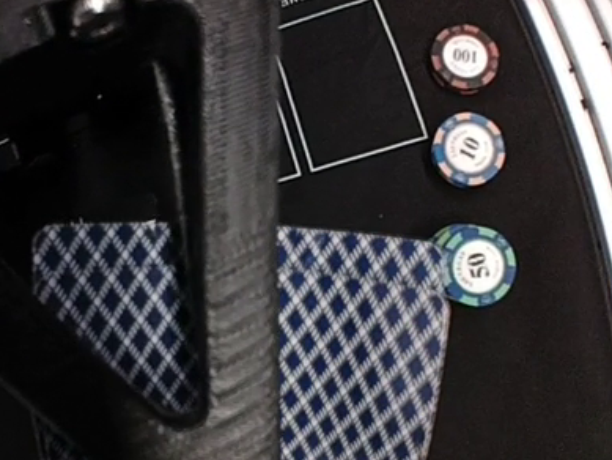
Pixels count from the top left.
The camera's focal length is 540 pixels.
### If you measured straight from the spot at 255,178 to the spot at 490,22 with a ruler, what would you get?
About 29.0 cm

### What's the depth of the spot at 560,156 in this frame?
About 28.9 cm

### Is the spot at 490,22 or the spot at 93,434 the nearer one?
The spot at 93,434

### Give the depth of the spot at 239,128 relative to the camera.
About 6.1 cm

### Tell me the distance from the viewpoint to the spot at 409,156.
About 30.3 cm

